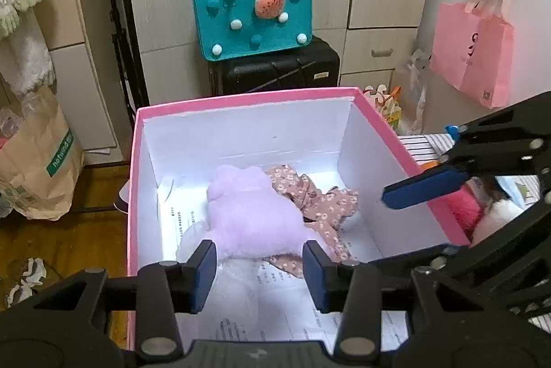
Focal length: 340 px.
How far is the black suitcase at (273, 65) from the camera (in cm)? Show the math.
Actual span ≈ 36.4 cm
Edge pixels: (208, 70), (339, 60)
Span in the image = √((339 − 208)² + (70 − 60)²) = 131 px
Distance from the camera = focal length × actual span / span in the image = 340 × 36.4 / 131 = 94.5 cm
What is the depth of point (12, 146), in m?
0.725
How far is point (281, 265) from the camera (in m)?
0.282
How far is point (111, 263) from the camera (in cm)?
99.2
